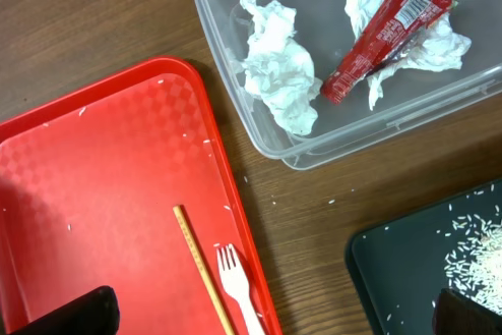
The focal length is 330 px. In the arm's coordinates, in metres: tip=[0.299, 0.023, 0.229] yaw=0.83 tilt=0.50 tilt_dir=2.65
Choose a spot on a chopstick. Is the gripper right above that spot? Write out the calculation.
Chopstick: at (178, 210)
Where the gripper would land: (308, 231)
Gap right in the image ≈ -0.136 m
Gap up in the image ≈ 0.019 m
Image right, in the arm's axes = (cos(yaw), sin(yaw)) = (cos(0.83), sin(0.83)) = (0.675, 0.738)
Image up, in the arm's axes = (-sin(yaw), cos(yaw)) = (-0.738, 0.675)
Move = gap right * image right + gap up * image up = -0.136 * (0.675, 0.738) + 0.019 * (-0.738, 0.675) = (-0.106, -0.088) m
Goal = tip + move = (0.299, 0.023) + (-0.106, -0.088) = (0.193, -0.065) m
Length of the move = sqrt((-0.106)^2 + (-0.088)^2) = 0.138 m
Lined up (within 0.02 m)? 0.138 >= 0.02, so no
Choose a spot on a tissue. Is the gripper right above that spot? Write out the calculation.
Tissue: at (281, 82)
Where the gripper would land: (308, 231)
Gap right in the image ≈ -0.022 m
Gap up in the image ≈ 0.135 m
Image right, in the arm's axes = (cos(yaw), sin(yaw)) = (cos(0.83), sin(0.83)) = (0.675, 0.738)
Image up, in the arm's axes = (-sin(yaw), cos(yaw)) = (-0.738, 0.675)
Move = gap right * image right + gap up * image up = -0.022 * (0.675, 0.738) + 0.135 * (-0.738, 0.675) = (-0.114, 0.075) m
Goal = tip + move = (0.299, 0.023) + (-0.114, 0.075) = (0.185, 0.098) m
Length of the move = sqrt((-0.114)^2 + 0.075^2) = 0.136 m
Lined up (within 0.02 m)? 0.136 >= 0.02, so no
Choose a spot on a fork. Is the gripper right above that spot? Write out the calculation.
Fork: at (232, 271)
Where the gripper would land: (308, 231)
Gap right in the image ≈ -0.076 m
Gap up in the image ≈ -0.041 m
Image right, in the arm's axes = (cos(yaw), sin(yaw)) = (cos(0.83), sin(0.83)) = (0.675, 0.738)
Image up, in the arm's axes = (-sin(yaw), cos(yaw)) = (-0.738, 0.675)
Move = gap right * image right + gap up * image up = -0.076 * (0.675, 0.738) + (-0.041) * (-0.738, 0.675) = (-0.021, -0.084) m
Goal = tip + move = (0.299, 0.023) + (-0.021, -0.084) = (0.278, -0.061) m
Length of the move = sqrt((-0.021)^2 + (-0.084)^2) = 0.087 m
Lined up (within 0.02 m)? 0.087 >= 0.02, so no
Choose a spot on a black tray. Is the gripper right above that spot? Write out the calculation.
Black tray: at (394, 255)
Where the gripper would land: (308, 231)
Gap right in the image ≈ 0.083 m
Gap up in the image ≈ -0.021 m
Image right, in the arm's axes = (cos(yaw), sin(yaw)) = (cos(0.83), sin(0.83)) = (0.675, 0.738)
Image up, in the arm's axes = (-sin(yaw), cos(yaw)) = (-0.738, 0.675)
Move = gap right * image right + gap up * image up = 0.083 * (0.675, 0.738) + (-0.021) * (-0.738, 0.675) = (0.072, 0.047) m
Goal = tip + move = (0.299, 0.023) + (0.072, 0.047) = (0.371, 0.070) m
Length of the move = sqrt(0.072^2 + 0.047^2) = 0.086 m
Lined up (within 0.02 m)? 0.086 >= 0.02, so no
